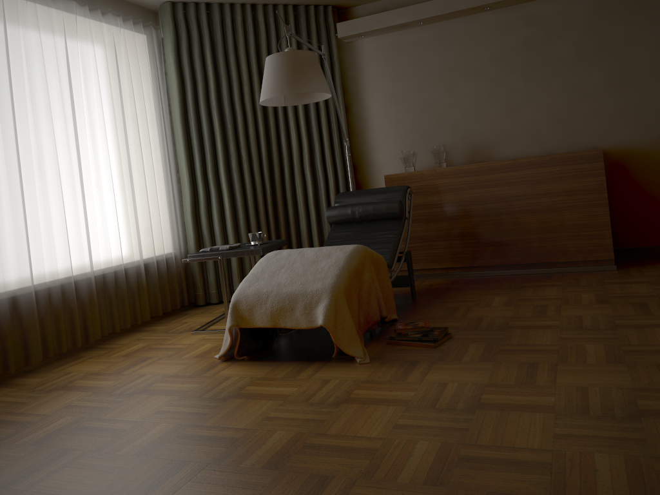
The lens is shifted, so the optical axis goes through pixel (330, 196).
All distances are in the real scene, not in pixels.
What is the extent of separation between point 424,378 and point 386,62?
341 cm

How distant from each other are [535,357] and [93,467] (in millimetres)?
1815

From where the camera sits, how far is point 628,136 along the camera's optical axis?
4.46 metres

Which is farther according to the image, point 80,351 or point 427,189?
point 427,189

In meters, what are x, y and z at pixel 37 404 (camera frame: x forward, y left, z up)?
(2.67, 1.37, -0.97)

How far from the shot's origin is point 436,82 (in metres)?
5.02

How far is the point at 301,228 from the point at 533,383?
9.93 feet

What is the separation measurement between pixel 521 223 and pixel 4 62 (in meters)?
3.66

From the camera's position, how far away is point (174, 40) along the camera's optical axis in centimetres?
456

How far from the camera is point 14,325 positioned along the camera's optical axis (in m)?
3.22

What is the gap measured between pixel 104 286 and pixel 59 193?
2.35ft

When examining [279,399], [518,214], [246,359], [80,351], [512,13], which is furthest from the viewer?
[512,13]

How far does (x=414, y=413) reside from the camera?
206 centimetres

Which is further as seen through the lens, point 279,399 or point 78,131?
point 78,131

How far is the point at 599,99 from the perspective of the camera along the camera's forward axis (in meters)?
4.52

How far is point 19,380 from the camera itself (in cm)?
310

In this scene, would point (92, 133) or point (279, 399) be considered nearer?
point (279, 399)

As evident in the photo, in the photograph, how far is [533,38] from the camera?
4.68 metres

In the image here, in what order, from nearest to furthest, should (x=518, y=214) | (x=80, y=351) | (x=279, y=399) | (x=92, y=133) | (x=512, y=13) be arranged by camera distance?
1. (x=279, y=399)
2. (x=80, y=351)
3. (x=92, y=133)
4. (x=518, y=214)
5. (x=512, y=13)

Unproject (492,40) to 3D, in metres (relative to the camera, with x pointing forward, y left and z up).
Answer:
(4.81, -1.37, 1.31)

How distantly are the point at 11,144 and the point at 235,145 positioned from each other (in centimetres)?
180

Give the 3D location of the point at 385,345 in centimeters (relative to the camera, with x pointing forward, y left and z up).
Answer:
(295, -29, -77)

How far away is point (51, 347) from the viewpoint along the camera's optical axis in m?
3.39
